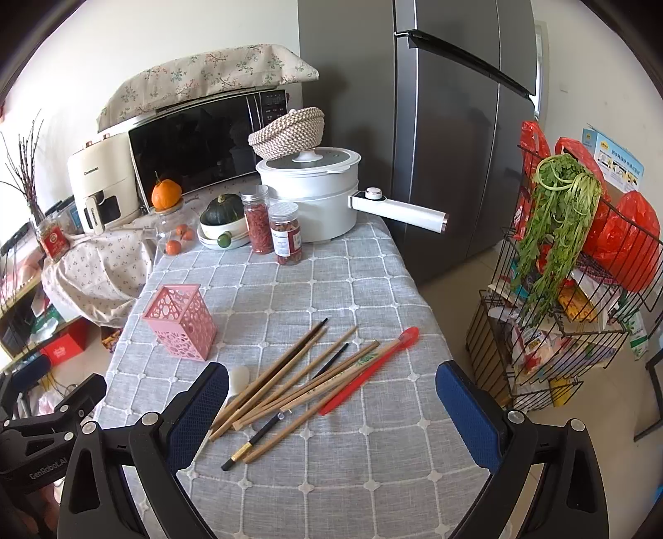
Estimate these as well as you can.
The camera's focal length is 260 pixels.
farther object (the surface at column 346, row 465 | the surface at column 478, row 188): the surface at column 478, row 188
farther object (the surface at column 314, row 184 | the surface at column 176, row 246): the surface at column 176, row 246
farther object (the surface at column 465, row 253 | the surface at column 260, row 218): the surface at column 465, row 253
